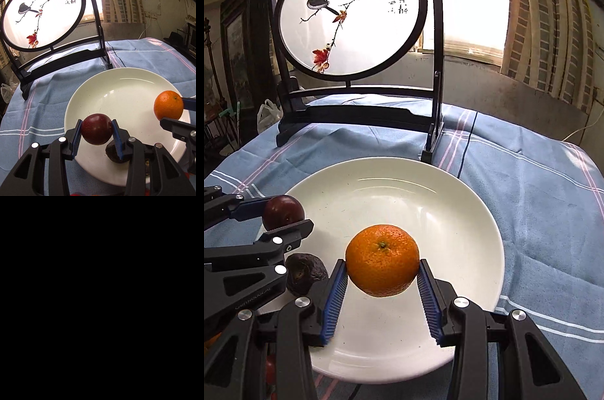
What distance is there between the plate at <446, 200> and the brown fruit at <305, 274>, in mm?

173

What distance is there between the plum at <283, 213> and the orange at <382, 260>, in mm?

96

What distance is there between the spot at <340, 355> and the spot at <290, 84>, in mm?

508

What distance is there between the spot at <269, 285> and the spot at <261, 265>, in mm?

22

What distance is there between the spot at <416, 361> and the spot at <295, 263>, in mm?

135

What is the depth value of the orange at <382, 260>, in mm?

99

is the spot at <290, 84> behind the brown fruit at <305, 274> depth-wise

Yes

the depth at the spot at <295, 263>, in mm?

157

